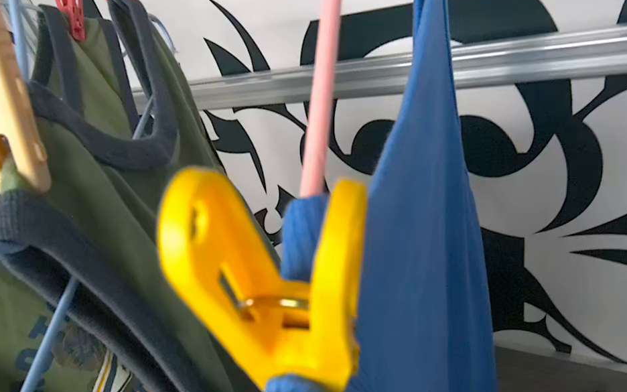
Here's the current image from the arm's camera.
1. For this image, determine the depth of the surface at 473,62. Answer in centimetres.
about 45.3 cm
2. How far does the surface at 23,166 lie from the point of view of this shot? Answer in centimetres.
about 16.6 cm
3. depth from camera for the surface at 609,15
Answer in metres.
about 0.399 m
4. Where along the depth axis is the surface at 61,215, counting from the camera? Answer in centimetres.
about 17.5 cm
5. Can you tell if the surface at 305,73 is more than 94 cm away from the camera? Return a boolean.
false
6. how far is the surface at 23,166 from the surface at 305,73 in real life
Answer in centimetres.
about 42.4 cm
